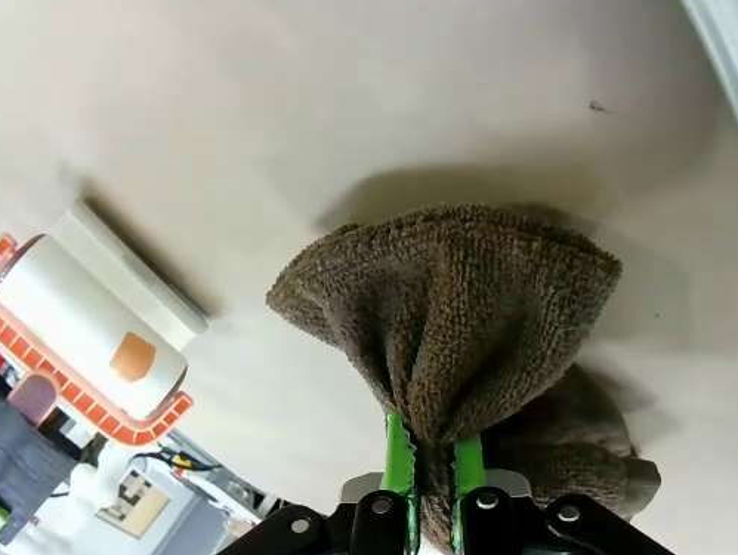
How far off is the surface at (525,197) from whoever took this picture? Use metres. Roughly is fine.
0.13 m.

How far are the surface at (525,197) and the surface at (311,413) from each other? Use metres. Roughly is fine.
0.25 m.

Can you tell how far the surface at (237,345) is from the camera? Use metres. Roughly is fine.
0.32 m.

